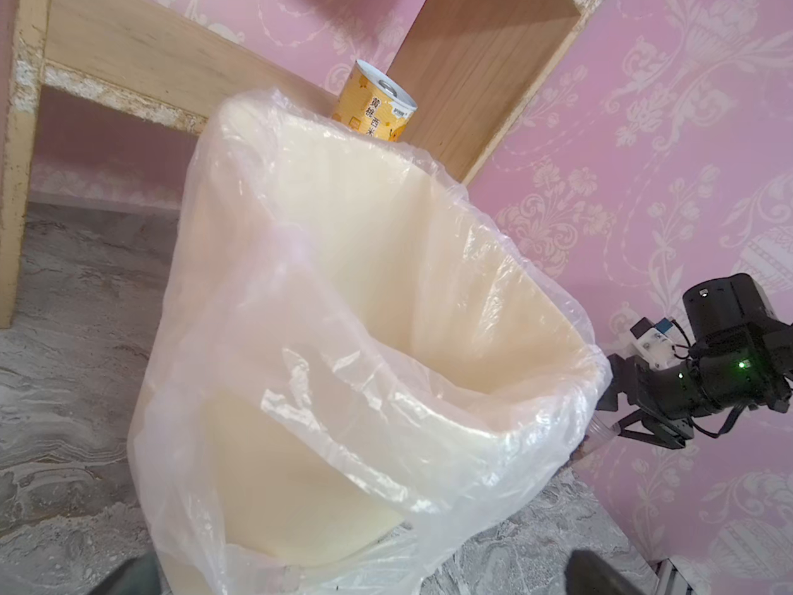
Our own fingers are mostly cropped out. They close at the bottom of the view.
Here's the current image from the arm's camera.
<question>Determine if the end effector, advanced 0.02 m along its pointing direction, would still be short of the bin liner.</question>
<answer>yes</answer>
<question>Up or down, going by the wrist camera, to point the end effector at the yellow tin near (377,106)?</question>
<answer>up</answer>
<question>Tell me the sideways distance I'd have to cover to line up with the bin liner.</question>
<answer>right: 0.004 m</answer>
<question>what's the forward distance to the yellow tin near (377,106) from the fingertips along the tool axis</question>
<answer>0.395 m</answer>
